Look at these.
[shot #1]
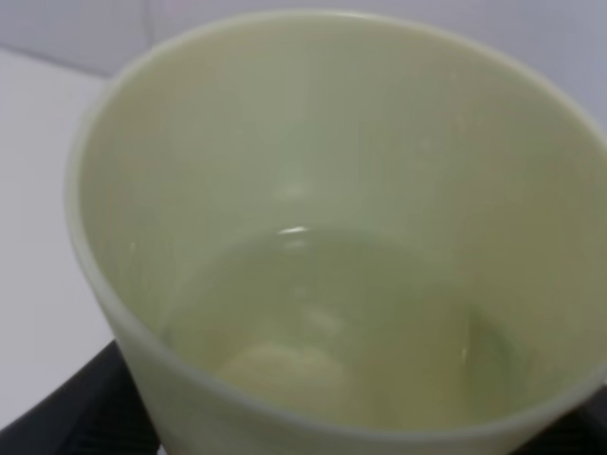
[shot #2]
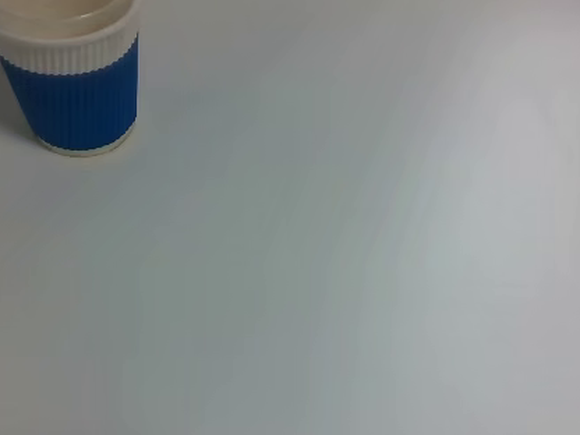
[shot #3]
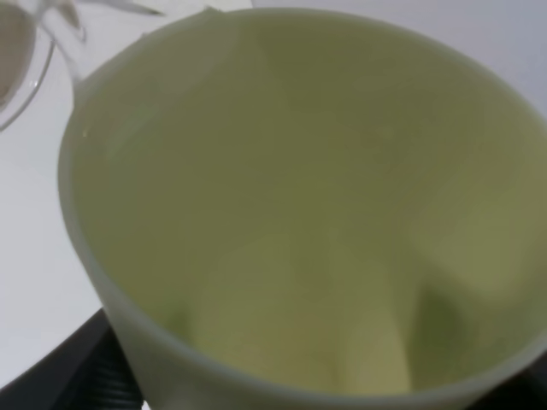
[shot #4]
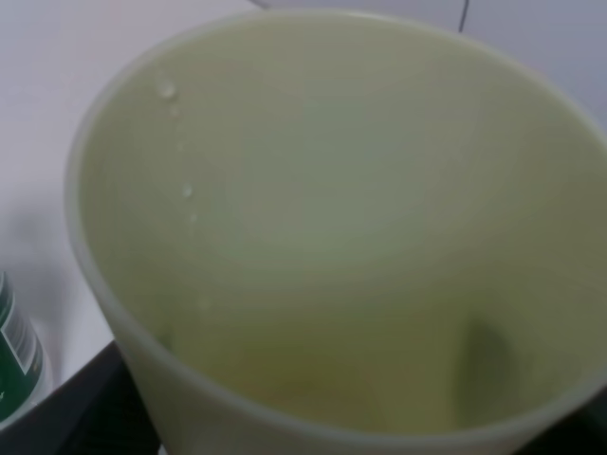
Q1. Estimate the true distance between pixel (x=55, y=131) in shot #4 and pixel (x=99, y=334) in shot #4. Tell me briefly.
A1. It comes to 213mm.

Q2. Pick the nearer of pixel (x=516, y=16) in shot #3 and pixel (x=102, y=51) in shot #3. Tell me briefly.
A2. Should be pixel (x=102, y=51) in shot #3.

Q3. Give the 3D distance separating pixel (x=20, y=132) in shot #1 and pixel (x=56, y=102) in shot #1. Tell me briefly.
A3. They're about 64mm apart.

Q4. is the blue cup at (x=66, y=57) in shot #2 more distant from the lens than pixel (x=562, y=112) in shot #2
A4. Nope.

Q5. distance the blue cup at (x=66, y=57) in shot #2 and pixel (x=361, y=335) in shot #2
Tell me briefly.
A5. Roughly 194mm.

